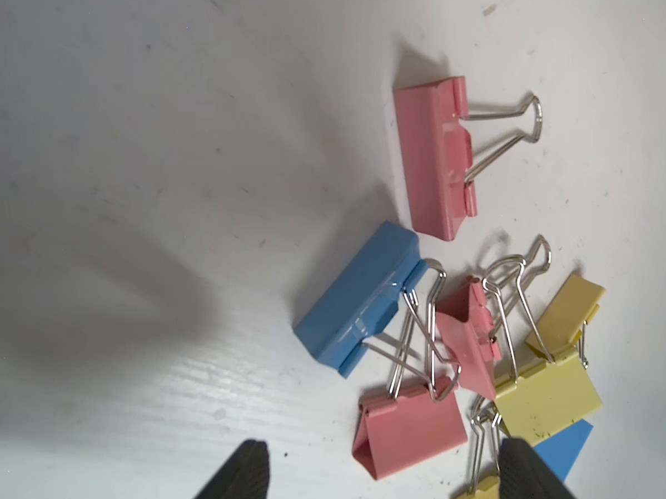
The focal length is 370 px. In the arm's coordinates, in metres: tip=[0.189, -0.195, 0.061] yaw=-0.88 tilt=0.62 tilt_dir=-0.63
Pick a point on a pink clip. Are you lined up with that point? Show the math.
Pink clip: at (409, 435)
Going straight down, the gripper lands at: (303, 349)
Gap right in the image ≈ 0.038 m
Gap up in the image ≈ -0.046 m
Image right, in the arm's axes = (cos(yaw), sin(yaw)) = (cos(-0.88), sin(-0.88)) = (0.637, -0.771)
Image up, in the arm's axes = (-sin(yaw), cos(yaw)) = (0.771, 0.637)
Move = gap right · image right + gap up · image up = 0.038 · (0.637, -0.771) + (-0.046) · (0.771, 0.637) = (-0.011, -0.059) m
Goal = tip + move = (0.189, -0.195) + (-0.011, -0.059) = (0.178, -0.254) m
Length of the move = √((-0.011)² + (-0.059)²) = 0.060 m
Lined up (within 0.02 m)? 0.060 ≥ 0.02, so no
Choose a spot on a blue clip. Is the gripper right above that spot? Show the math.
Blue clip: at (361, 300)
Going straight down, the gripper lands at: (303, 349)
Gap right in the image ≈ 0.016 m
Gap up in the image ≈ 0.021 m
Image right, in the arm's axes = (cos(yaw), sin(yaw)) = (cos(-0.88), sin(-0.88)) = (0.637, -0.771)
Image up, in the arm's axes = (-sin(yaw), cos(yaw)) = (0.771, 0.637)
Move = gap right · image right + gap up · image up = 0.016 · (0.637, -0.771) + 0.021 · (0.771, 0.637) = (0.026, 0.001) m
Goal = tip + move = (0.189, -0.195) + (0.026, 0.001) = (0.215, -0.194) m
Length of the move = √(0.026² + 0.001²) = 0.026 m
Lined up (within 0.02 m)? 0.026 ≥ 0.02, so no
